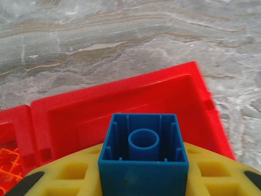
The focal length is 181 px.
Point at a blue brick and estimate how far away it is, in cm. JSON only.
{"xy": [143, 168], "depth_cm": 6.5}
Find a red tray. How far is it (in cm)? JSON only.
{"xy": [128, 99], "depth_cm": 14.1}
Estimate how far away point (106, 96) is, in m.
0.122
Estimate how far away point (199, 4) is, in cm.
25.4
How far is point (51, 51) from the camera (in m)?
0.208
